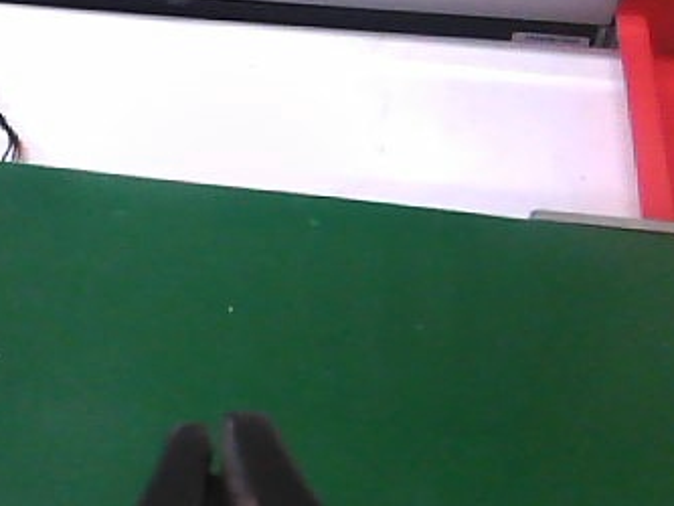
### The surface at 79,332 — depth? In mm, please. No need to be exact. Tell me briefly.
Approximately 329 millimeters.

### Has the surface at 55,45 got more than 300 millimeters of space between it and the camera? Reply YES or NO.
YES

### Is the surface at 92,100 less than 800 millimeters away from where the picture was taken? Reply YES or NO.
YES

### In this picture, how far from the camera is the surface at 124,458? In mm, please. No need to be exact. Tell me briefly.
304 millimeters, roughly.

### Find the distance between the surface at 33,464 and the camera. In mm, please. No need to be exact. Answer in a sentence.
It's 300 millimeters away.

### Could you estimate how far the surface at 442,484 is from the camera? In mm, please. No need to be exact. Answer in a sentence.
The depth is 307 millimeters.

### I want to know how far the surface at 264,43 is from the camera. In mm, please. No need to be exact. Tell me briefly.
517 millimeters from the camera.

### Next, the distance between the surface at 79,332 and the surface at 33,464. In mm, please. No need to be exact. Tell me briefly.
Roughly 48 millimeters.

